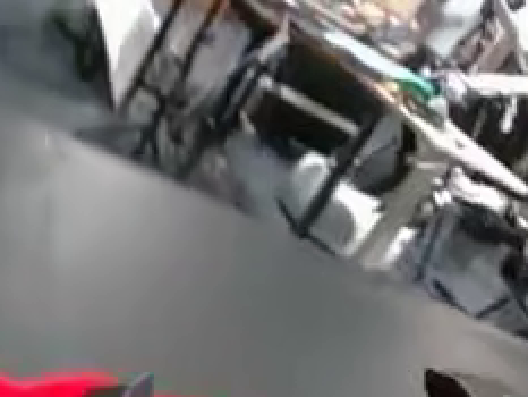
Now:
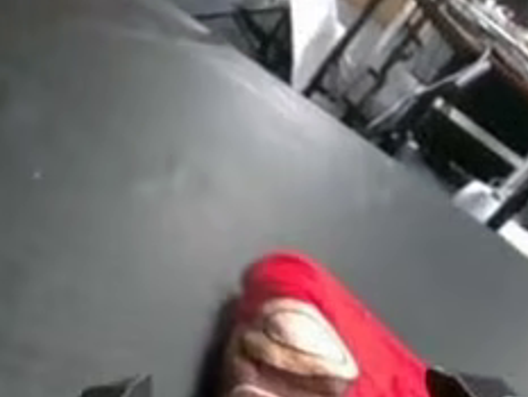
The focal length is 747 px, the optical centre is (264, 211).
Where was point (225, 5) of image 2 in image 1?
[35, 14]
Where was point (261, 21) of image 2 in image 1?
[75, 27]
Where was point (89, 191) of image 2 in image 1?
out of view
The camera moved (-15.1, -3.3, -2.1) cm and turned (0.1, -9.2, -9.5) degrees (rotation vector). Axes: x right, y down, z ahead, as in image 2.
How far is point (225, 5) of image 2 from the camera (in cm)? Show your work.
Same point in image 1: (35, 14)
Lens distortion: small
Without the rotation = (35, 14) rotated by (-0.1, 9.2, 9.5) degrees = (195, -3)
Shift in x = 195 − 225 = -30 px
Pixels from centre = 195 − 264 = -69 px
Depth = (focal length × move right − pixels from centre × move ahead) / shift = (747 × (-15.1) − (-69) × (-2.1)) / (-30) = (-11279.7 − 144.9) / (-30) = -11424.6 / (-30) = 380.8 cm
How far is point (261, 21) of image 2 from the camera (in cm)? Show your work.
Same point in image 1: (75, 27)
Lens distortion: small
Without the rotation = (75, 27) rotated by (-0.1, 9.2, 9.5) degrees = (230, 15)
Shift in x = 230 − 261 = -31 px
Pixels from centre = 230 − 264 = -34 px
Depth = (focal length × move right − pixels from centre × move ahead) / shift = (747 × (-15.1) − (-34) × (-2.1)) / (-31) = (-11279.7 − 71.4) / (-31) = -11351.1 / (-31) = 366.2 cm
